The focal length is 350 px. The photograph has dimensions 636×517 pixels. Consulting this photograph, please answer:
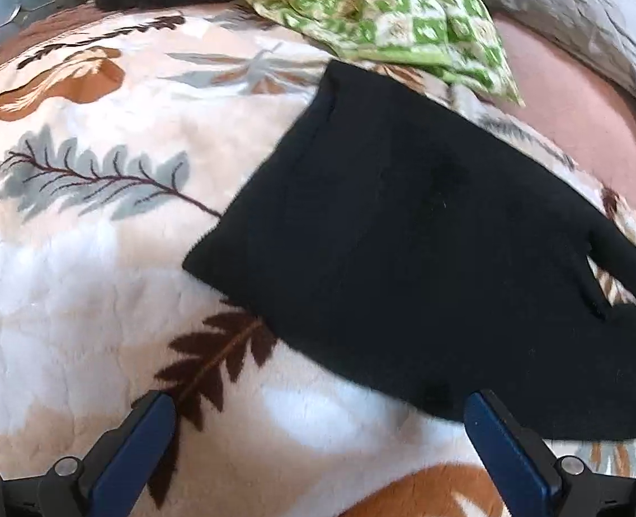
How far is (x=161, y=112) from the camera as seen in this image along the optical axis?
0.197 meters

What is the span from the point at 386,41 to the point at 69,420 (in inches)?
16.07

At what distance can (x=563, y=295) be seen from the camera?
18.9 centimetres

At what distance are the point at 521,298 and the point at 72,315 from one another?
0.740 ft

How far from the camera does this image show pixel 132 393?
0.338 ft

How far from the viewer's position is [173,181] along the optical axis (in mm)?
166

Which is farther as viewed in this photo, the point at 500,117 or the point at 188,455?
the point at 500,117

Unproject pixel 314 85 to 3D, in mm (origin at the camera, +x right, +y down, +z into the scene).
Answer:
(-3, -148, 269)

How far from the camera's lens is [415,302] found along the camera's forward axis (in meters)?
0.155

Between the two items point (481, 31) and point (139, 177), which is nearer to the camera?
point (139, 177)

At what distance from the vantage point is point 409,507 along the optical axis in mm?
104

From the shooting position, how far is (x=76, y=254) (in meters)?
0.125

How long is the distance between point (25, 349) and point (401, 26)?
419 mm

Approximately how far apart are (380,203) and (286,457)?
134 mm

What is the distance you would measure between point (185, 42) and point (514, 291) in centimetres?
37.2

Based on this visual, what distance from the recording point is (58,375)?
96 mm

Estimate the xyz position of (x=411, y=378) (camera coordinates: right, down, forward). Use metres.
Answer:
(0.040, 0.050, 0.135)

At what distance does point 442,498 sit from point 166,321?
0.132 m

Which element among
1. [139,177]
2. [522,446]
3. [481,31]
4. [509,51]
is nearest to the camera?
[522,446]

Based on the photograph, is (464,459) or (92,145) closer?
(464,459)

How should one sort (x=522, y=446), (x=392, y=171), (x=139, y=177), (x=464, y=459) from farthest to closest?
(x=392, y=171)
(x=139, y=177)
(x=464, y=459)
(x=522, y=446)

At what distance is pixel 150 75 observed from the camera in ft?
0.761

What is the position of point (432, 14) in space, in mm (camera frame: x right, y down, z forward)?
(132, -292, 317)
